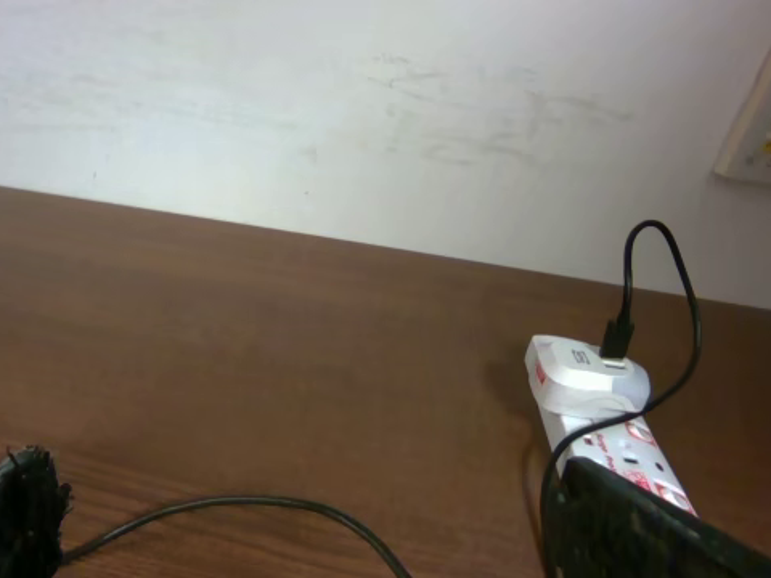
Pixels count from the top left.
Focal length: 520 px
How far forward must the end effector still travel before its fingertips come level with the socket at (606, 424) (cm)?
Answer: 20
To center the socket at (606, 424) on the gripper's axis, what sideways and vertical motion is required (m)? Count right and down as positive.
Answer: (0.19, 0.15)
